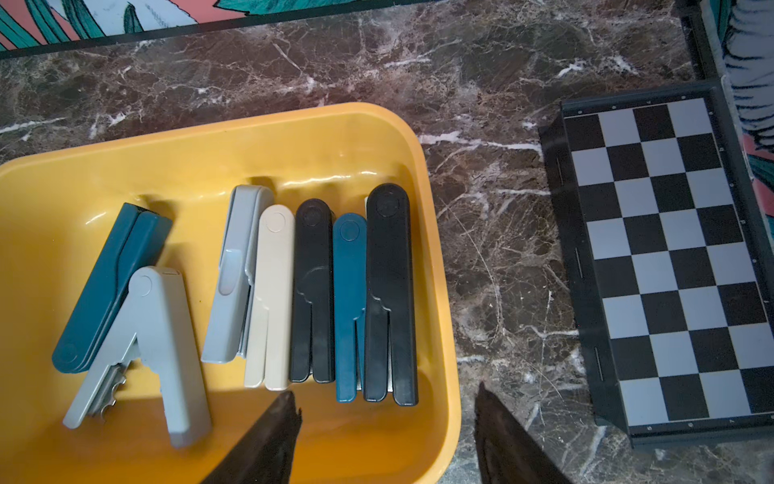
For the TCP to aim directly at the shallow yellow plastic storage box at x=323, y=153, the required in-plane correction is 5.3 centimetres left and 5.1 centimetres up.
From the fingertips, the distance to the chequered board at x=691, y=340 comes to 24.6 centimetres.
Along the tool axis, the shallow yellow plastic storage box at x=323, y=153 sits beyond the tool tip by 18.2 centimetres.
